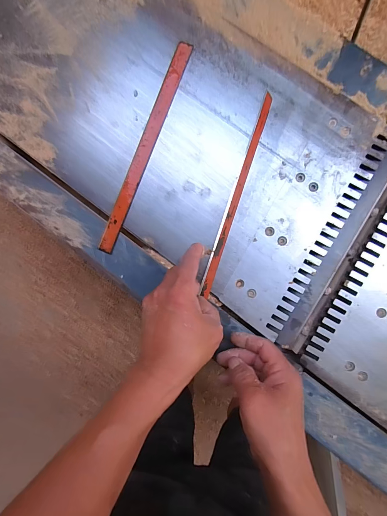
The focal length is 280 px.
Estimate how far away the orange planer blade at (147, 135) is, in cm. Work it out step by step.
Opposite edges: (186, 42), (104, 253)
Actual span ≈ 31.5 cm
Span in pixels = √((186 − 104)² + (253 − 42)²) = 226 px
Distance = focal length × actual span ÷ span in pixels = 280 × 31.5 ÷ 226 = 39.0 cm
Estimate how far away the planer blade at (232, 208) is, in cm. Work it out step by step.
Opposite edges: (269, 93), (202, 296)
Actual span ≈ 27.9 cm
Span in pixels = √((269 − 202)² + (296 − 93)²) = 214 px
Distance = focal length × actual span ÷ span in pixels = 280 × 27.9 ÷ 214 = 36.5 cm
